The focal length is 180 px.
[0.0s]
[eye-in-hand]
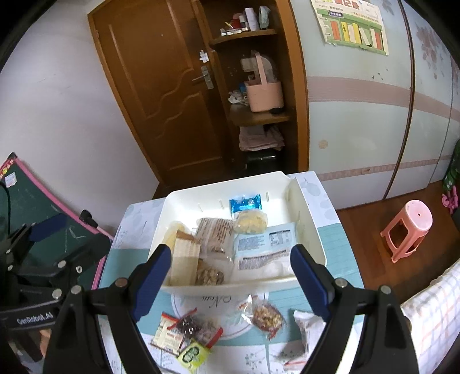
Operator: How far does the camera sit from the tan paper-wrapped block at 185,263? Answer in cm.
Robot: Around 32 cm.
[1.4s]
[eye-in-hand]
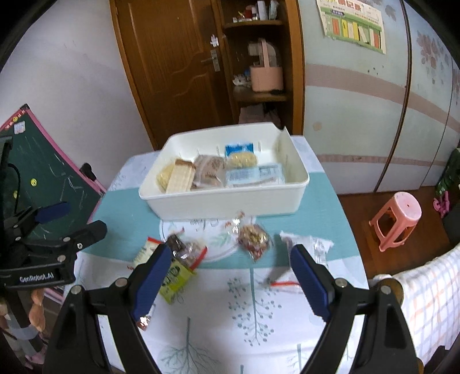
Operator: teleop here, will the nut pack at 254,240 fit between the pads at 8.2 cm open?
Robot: Yes.
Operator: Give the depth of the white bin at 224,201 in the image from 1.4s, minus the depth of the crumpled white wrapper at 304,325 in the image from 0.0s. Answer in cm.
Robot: 11 cm.
